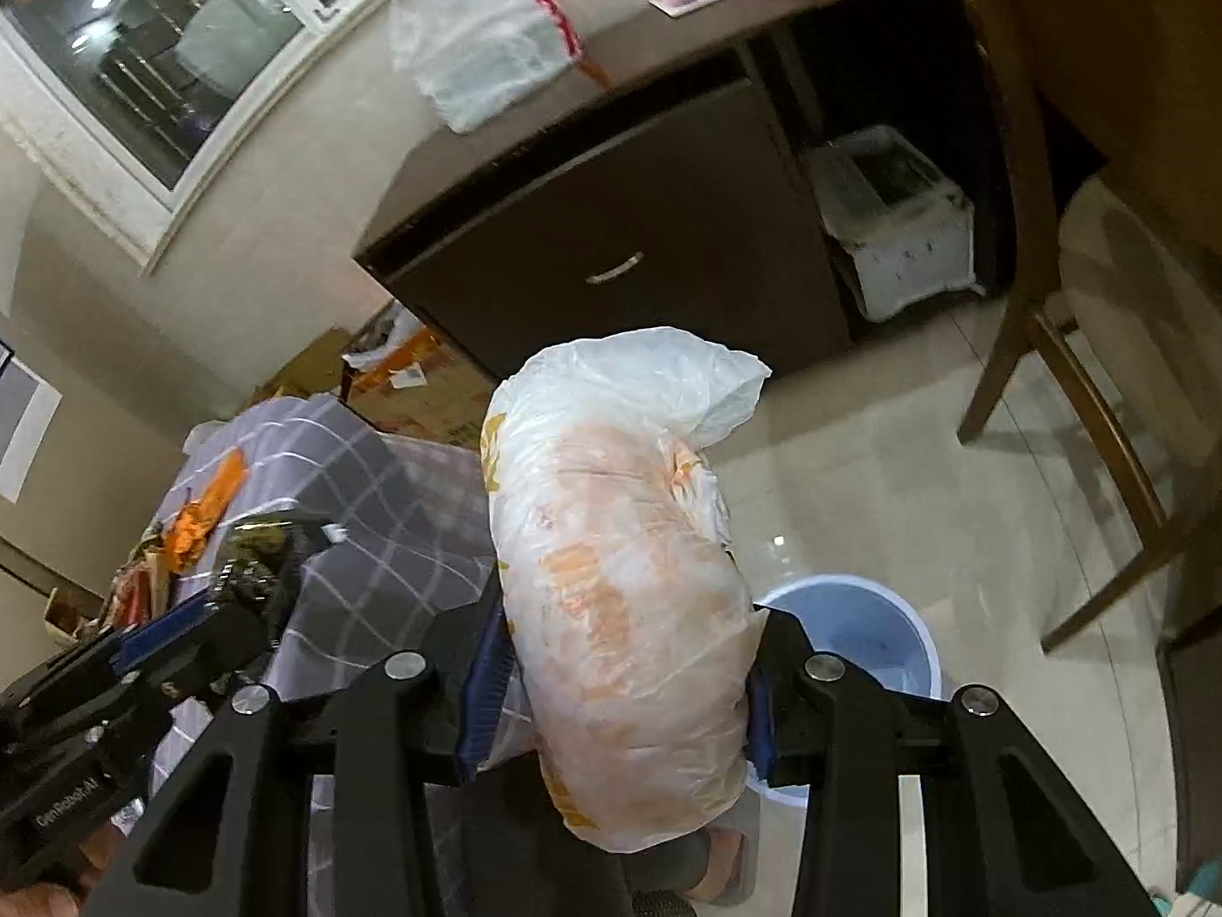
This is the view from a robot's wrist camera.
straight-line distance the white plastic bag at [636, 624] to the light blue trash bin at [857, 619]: 0.60 m
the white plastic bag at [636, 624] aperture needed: 0.04 m
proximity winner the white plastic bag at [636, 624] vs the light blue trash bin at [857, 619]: The white plastic bag
